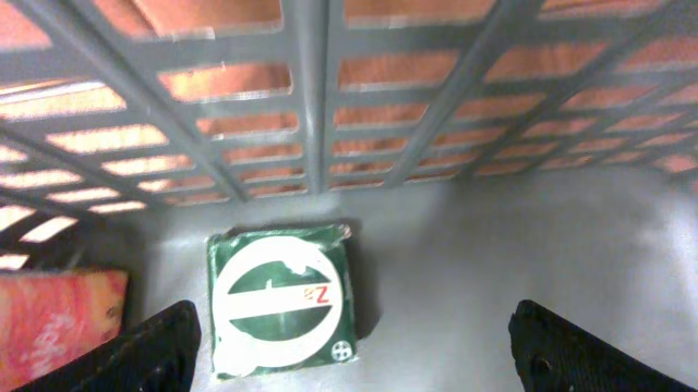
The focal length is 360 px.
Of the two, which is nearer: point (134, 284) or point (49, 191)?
point (49, 191)

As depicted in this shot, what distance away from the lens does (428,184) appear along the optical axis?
0.631 feet

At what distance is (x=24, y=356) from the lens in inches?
4.87

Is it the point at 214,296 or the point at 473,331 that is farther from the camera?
the point at 473,331

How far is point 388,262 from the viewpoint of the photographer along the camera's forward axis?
0.18m

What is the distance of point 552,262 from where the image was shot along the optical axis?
19.2cm

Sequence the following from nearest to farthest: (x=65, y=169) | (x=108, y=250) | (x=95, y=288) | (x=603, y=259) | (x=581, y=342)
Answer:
(x=581, y=342), (x=65, y=169), (x=95, y=288), (x=108, y=250), (x=603, y=259)

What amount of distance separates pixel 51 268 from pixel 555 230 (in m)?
0.26

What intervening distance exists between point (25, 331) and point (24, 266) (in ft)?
0.15

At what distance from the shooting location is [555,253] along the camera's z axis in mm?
193

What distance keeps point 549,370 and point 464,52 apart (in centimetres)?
7.1

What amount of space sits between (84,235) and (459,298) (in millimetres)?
190

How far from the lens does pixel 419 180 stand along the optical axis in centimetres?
18.6

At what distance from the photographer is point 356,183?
0.569ft

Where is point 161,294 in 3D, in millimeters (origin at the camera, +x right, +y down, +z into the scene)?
(-93, 48, 172)

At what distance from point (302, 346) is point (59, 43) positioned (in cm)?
13.1

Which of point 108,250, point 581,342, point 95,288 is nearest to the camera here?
point 581,342

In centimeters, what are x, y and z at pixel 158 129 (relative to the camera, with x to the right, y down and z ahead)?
(-5.2, -1.8, 9.5)

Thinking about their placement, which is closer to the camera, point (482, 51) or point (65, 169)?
point (482, 51)

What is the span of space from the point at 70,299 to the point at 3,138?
81mm

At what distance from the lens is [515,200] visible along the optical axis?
19.3cm

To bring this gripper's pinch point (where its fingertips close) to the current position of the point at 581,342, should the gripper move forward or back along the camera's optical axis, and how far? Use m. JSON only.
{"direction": "back", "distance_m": 0.028}

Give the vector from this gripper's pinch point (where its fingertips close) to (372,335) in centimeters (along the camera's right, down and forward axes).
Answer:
(1.1, 3.7, 8.4)

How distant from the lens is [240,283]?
155mm

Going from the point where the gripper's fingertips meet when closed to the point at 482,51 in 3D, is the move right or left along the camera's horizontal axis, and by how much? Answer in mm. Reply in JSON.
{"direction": "right", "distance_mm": 31}

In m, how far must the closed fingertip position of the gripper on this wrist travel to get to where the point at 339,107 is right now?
0.06

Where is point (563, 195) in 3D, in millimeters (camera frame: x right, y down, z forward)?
(118, -1, 197)
